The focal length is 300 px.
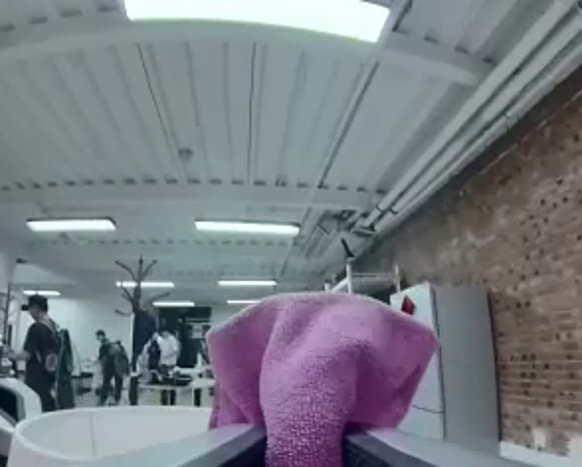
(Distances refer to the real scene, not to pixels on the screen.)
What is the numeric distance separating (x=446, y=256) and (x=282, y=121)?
1.850 meters

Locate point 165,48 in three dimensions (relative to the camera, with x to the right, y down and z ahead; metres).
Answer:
(-0.804, -1.206, 1.747)

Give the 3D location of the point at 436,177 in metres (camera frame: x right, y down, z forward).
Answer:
(1.247, -0.513, 2.438)

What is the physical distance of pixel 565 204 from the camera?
1378mm

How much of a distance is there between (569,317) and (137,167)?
372.6 cm

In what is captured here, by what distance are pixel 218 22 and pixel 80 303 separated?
14.969 ft

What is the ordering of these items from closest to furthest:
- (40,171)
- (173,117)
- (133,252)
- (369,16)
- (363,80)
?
(369,16) → (363,80) → (173,117) → (40,171) → (133,252)

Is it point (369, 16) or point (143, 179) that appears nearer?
point (369, 16)

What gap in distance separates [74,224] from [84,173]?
0.645m

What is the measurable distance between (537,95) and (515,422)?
216.4cm

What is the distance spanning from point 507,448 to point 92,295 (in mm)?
5467

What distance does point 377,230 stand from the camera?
3.551m

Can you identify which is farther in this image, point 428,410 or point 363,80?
point 363,80

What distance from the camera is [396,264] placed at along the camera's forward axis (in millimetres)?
3389

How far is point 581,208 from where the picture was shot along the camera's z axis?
126.9 centimetres

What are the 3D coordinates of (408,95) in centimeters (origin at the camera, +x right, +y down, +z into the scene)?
(88.5, -107.6, 214.6)

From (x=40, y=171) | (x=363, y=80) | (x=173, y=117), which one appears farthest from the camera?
(x=40, y=171)

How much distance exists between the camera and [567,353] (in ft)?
4.020

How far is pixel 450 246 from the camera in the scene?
96.89 inches

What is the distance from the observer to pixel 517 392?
1.510 m

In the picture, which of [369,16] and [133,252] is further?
[133,252]

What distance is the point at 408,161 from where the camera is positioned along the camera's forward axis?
2.929 metres

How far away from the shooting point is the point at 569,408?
3.660ft
